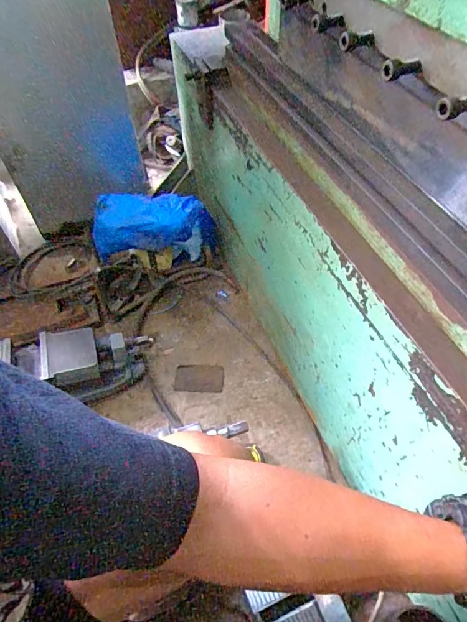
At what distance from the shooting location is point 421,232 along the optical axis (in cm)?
49.4

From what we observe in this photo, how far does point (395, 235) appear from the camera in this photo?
52.4 cm

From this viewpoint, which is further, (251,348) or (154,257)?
(154,257)

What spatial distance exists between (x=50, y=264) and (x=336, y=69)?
0.992 m

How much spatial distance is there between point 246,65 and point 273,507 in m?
0.816

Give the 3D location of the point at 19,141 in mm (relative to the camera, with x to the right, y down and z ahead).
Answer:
(-573, -455, 1083)

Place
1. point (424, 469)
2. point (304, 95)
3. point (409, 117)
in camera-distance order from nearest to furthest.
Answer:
point (409, 117) < point (424, 469) < point (304, 95)

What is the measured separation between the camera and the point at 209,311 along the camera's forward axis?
3.781 feet

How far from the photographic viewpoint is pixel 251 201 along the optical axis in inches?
34.12

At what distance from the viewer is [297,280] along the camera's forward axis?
75.1cm

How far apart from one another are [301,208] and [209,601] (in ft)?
2.335

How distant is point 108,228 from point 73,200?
0.259 m

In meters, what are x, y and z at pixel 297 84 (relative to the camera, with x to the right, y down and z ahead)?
(0.106, -0.372, 0.663)

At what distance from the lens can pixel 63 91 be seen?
959mm

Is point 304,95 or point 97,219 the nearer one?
point 304,95

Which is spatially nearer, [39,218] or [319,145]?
[319,145]

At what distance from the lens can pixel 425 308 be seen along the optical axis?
49.4 cm

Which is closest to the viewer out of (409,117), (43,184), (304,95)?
(409,117)

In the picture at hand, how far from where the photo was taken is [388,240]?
0.533 metres

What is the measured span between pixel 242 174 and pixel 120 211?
0.350 m

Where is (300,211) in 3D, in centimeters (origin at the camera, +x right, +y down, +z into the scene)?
(10.8, -16.1, 65.1)

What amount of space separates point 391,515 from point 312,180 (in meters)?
0.517

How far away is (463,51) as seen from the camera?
359mm
